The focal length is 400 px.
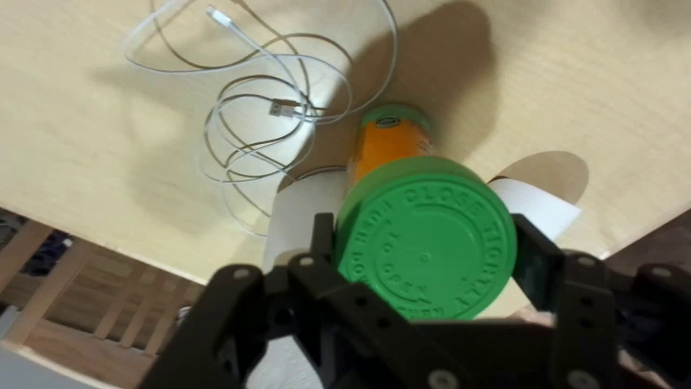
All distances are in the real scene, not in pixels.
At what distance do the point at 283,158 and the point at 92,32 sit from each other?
0.735 ft

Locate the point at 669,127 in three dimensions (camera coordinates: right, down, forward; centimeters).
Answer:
(32.9, -7.0, 40.6)

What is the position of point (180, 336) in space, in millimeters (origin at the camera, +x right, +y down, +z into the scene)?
(-38, 32, 89)

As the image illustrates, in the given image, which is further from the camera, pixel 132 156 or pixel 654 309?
pixel 132 156

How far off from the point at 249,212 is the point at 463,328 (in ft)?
1.54

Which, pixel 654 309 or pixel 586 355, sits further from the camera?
pixel 654 309

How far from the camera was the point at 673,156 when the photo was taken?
427 millimetres

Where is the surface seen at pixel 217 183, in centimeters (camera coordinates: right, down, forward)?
(-16.6, -1.6, 50.5)

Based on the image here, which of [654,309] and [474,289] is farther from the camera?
[474,289]

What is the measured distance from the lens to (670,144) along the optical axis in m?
0.42

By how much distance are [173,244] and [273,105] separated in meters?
0.30

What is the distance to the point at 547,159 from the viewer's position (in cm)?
44.3

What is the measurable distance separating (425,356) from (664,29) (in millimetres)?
417

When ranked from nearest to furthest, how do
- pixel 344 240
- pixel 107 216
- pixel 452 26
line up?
1. pixel 344 240
2. pixel 452 26
3. pixel 107 216

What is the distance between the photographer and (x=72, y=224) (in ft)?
1.91

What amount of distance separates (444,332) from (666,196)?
0.51 metres

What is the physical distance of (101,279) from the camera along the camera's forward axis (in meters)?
1.34

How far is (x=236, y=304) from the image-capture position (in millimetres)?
100

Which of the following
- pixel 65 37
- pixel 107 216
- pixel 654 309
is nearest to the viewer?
pixel 654 309

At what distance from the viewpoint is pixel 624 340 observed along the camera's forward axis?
11.7 centimetres

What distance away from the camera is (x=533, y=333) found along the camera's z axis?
0.09 m

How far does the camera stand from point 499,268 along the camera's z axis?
154 millimetres

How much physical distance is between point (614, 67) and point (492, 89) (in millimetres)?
109
